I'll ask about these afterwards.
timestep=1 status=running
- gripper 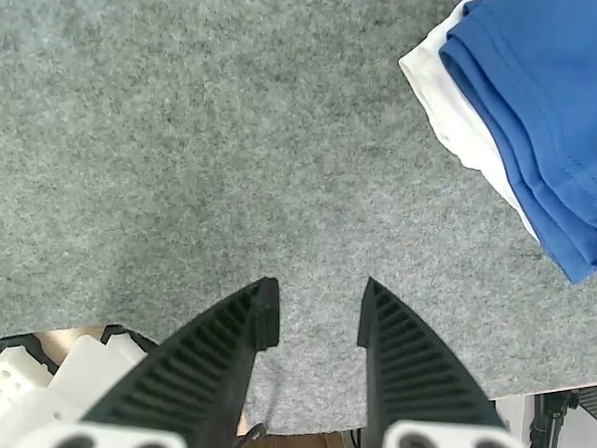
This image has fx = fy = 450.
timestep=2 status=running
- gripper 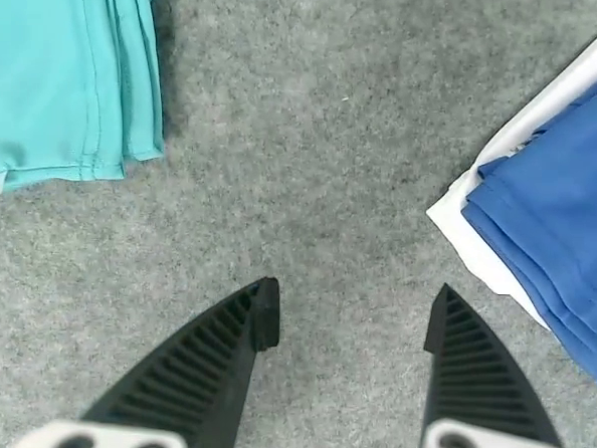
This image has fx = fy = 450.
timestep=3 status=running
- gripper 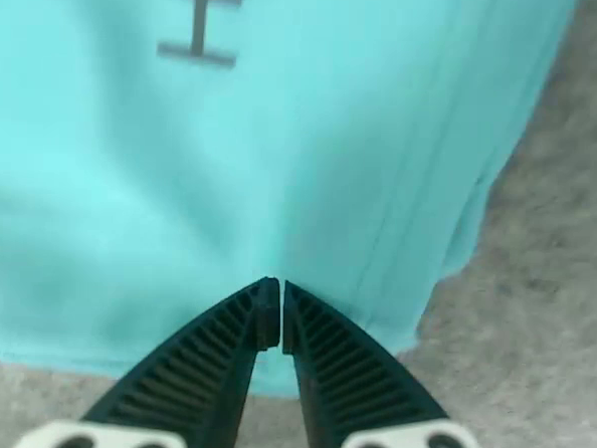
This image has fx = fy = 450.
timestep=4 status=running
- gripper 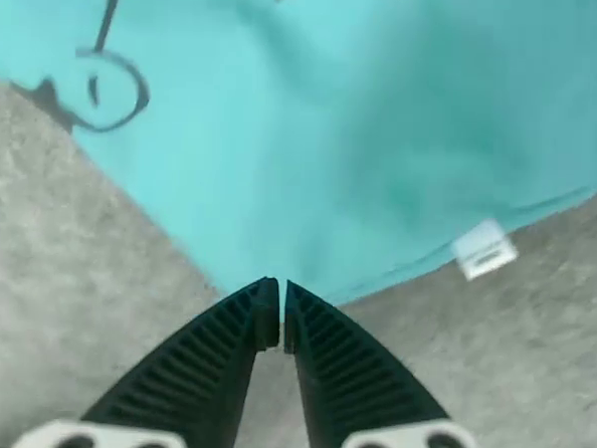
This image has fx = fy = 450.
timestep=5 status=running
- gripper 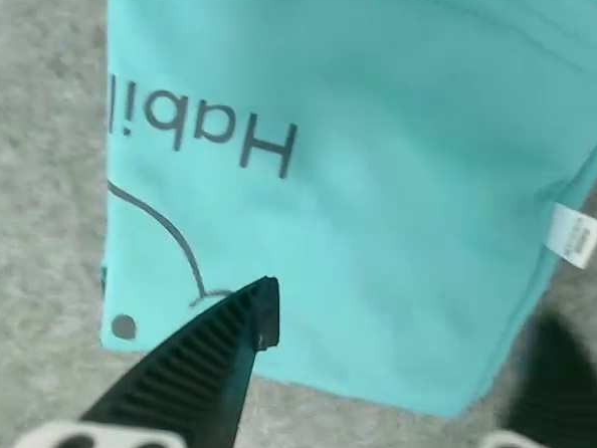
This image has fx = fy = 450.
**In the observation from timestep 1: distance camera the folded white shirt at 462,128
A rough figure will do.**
Approx. 218 mm

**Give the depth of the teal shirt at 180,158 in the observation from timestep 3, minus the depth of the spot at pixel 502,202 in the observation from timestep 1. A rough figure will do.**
-118 mm

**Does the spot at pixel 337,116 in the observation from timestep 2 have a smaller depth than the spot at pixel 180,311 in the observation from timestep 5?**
No

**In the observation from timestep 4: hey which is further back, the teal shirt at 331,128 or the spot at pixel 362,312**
The spot at pixel 362,312

